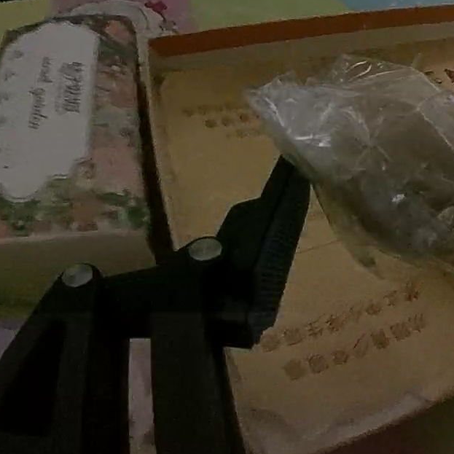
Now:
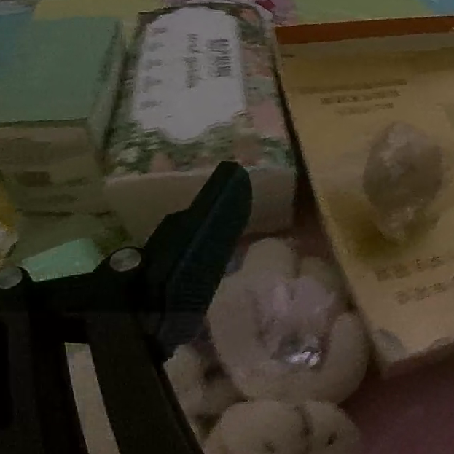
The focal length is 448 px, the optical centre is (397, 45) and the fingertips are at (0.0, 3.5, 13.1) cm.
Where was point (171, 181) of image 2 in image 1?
[10, 250]
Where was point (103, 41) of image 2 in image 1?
out of view
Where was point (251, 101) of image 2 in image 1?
[96, 143]
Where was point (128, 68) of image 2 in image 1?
out of view
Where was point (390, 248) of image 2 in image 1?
[278, 308]
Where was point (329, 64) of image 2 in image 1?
[221, 76]
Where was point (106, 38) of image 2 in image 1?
out of view
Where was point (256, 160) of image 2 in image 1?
[96, 223]
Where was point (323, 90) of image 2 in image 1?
[210, 110]
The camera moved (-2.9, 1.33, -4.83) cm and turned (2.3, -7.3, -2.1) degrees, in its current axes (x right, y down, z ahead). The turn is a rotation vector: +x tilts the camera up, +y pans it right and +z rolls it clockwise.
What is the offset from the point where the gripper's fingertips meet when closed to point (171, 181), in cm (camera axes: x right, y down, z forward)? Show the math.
Match in image 1: (10, 250)
Lens distortion: too large to triangulate
Depth ≈ 15.8 cm
Right of the camera ≈ -9.1 cm
Down from the camera ≈ 5.5 cm
Offset = (right, down, depth) - fingertips = (-9.1, 5.5, 15.8) - (0.0, 3.5, 13.1) = (-9.1, 2.0, 2.7) cm
Is that point where the fingertips would close? no
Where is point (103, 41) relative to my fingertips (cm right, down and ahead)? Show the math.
Match in image 1: out of view, so can't triangulate
Depth ≈ 19.8 cm
Right of the camera ≈ -15.4 cm
Down from the camera ≈ -0.2 cm
Offset = (right, down, depth) - fingertips = (-15.4, -0.2, 19.8) - (0.0, 3.5, 13.1) = (-15.4, -3.7, 6.7) cm
Is that point where the fingertips would close? no
